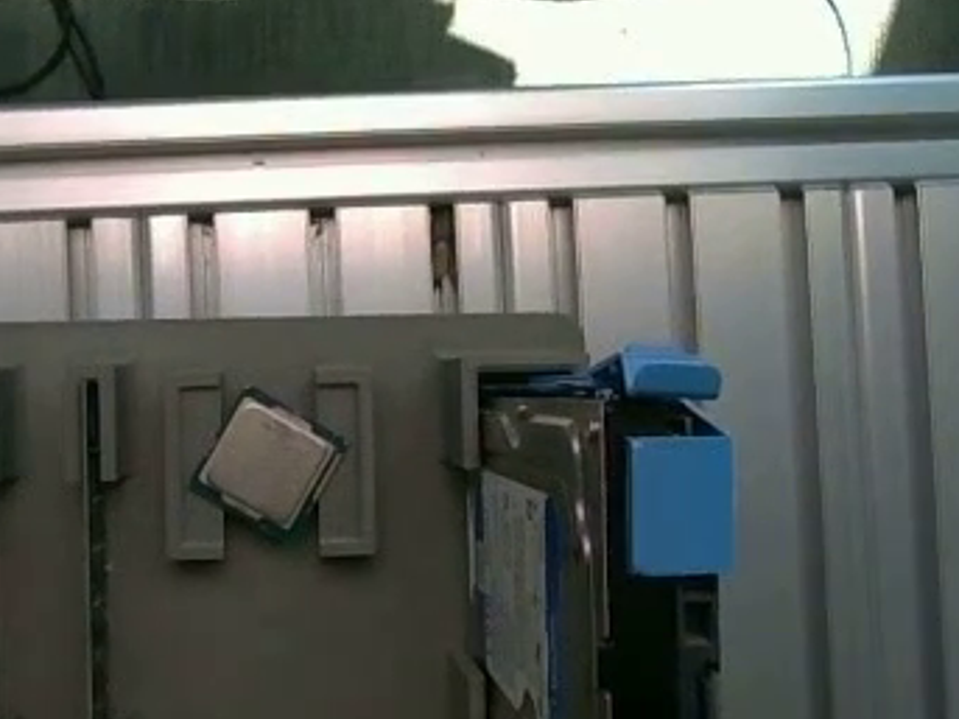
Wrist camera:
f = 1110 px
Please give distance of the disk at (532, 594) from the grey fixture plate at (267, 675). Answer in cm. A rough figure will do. Just about 12 cm.
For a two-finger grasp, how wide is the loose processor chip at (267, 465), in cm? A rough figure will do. 4 cm
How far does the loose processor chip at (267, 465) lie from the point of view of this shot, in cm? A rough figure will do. It's about 34 cm away.
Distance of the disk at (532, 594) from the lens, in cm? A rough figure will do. Roughly 27 cm from the viewpoint.
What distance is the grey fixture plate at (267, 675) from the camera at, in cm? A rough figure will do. Somewhere near 35 cm.
